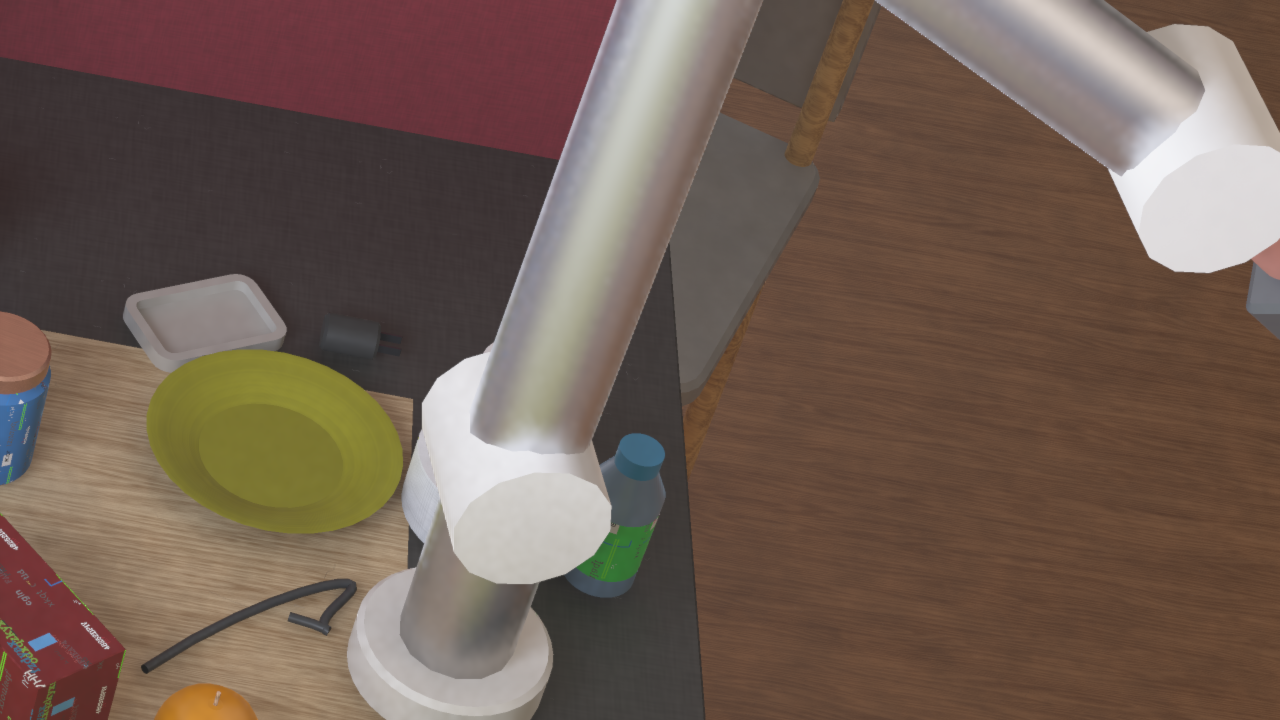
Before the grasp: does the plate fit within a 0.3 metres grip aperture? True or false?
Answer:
true
